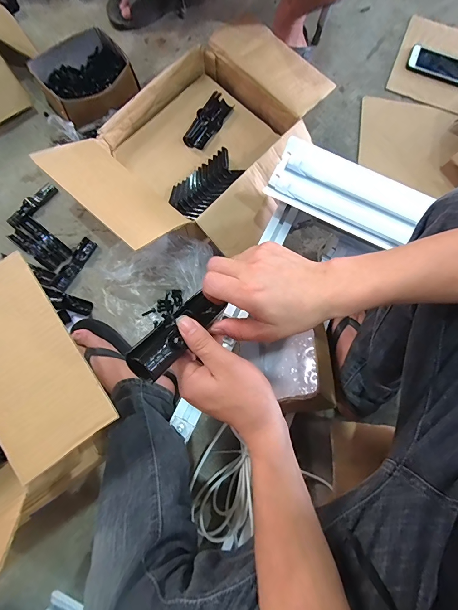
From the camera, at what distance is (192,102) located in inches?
28.27

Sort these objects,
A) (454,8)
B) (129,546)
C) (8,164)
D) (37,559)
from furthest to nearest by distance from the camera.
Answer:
(454,8)
(8,164)
(37,559)
(129,546)

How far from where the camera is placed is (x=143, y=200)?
58.5 cm

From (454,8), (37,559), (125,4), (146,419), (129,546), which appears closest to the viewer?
(129,546)

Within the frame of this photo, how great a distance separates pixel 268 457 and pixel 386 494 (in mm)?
186

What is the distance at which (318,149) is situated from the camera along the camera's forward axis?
1.818 ft

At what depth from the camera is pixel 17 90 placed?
2.452 ft

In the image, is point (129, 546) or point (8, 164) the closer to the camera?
point (129, 546)

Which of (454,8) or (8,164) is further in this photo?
(454,8)

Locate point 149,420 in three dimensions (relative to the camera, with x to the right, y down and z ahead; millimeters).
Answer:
(-119, 173, 474)

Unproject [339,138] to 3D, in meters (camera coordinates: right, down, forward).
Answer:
(0.281, -0.423, 0.806)

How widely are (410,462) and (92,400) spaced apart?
0.379m

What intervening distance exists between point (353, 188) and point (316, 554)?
520mm

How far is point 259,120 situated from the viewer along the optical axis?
0.716 m

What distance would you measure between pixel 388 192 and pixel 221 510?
645 millimetres

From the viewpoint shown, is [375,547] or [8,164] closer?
[375,547]

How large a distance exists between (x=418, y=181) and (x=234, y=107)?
1.624 feet

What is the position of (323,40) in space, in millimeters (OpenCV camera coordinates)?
(261, -735, 878)

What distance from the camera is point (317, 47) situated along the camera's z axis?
867 mm

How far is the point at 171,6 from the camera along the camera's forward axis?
0.882 metres

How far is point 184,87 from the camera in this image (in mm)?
730

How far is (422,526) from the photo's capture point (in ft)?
1.065

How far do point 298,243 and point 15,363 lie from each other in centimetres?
59.5
